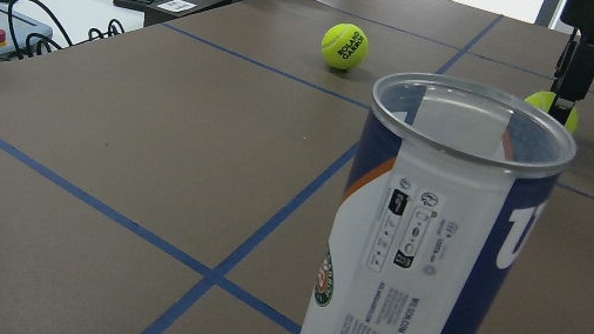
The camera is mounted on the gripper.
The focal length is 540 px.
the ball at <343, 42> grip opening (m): 0.066
